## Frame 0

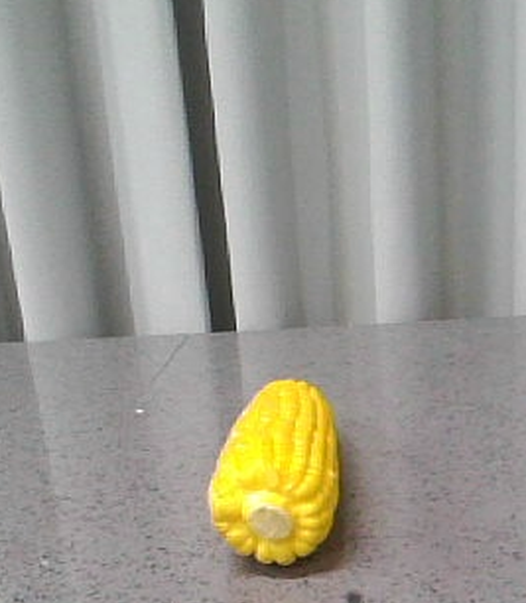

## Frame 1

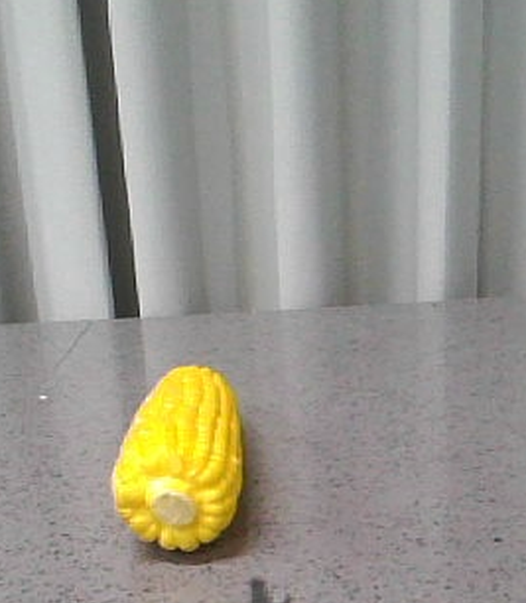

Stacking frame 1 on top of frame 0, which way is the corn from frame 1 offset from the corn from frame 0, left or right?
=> left
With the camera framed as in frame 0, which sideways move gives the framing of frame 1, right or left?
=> right
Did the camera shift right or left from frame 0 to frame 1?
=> right
